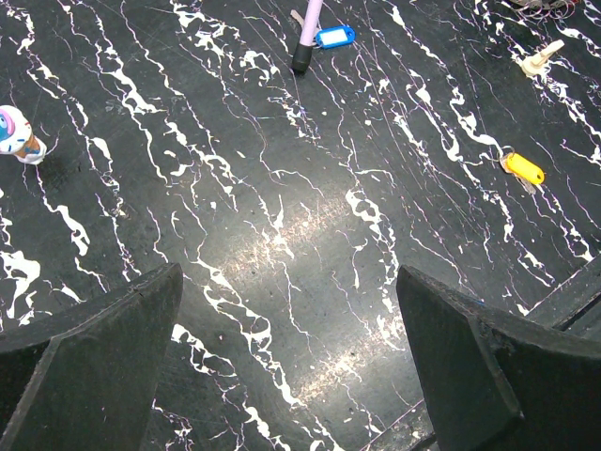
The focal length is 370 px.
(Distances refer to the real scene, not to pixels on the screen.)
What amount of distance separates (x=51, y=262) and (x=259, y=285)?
0.608 feet

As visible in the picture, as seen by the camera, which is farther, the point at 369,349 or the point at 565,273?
the point at 565,273

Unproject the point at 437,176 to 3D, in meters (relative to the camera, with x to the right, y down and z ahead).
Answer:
(0.155, -0.057, 0.396)

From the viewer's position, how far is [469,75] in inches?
17.18

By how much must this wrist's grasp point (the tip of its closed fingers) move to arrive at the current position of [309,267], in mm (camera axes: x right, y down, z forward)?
(17, 19, 203)

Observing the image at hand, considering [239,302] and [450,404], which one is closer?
[450,404]

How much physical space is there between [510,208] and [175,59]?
1.299ft

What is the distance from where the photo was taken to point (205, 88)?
38.5 centimetres

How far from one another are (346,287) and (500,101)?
0.30 meters

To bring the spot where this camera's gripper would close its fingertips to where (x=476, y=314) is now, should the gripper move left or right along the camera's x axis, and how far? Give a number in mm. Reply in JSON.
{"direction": "right", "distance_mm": 48}

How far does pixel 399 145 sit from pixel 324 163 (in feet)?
0.29

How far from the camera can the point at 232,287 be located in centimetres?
33.8

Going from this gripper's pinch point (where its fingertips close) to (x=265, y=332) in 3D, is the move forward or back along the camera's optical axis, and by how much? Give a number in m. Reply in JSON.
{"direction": "forward", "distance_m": 0.182}

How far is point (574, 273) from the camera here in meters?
0.39

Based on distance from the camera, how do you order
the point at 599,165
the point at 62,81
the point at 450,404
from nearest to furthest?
1. the point at 450,404
2. the point at 62,81
3. the point at 599,165

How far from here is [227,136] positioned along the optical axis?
0.37 m

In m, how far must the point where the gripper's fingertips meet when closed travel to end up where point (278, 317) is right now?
0.20

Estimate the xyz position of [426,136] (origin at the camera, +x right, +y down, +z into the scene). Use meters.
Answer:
(0.148, -0.102, 0.407)

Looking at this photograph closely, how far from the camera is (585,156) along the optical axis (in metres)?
0.43

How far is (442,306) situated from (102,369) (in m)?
0.09

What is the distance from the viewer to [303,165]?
378mm

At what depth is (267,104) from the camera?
39.0cm

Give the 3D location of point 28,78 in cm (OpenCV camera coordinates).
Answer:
(-26.3, -14.9, 36.1)

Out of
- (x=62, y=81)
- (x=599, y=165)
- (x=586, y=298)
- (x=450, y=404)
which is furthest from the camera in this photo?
(x=599, y=165)

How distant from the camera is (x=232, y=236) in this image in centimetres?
35.0

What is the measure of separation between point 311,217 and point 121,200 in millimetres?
181

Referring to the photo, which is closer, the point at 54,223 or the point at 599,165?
the point at 54,223
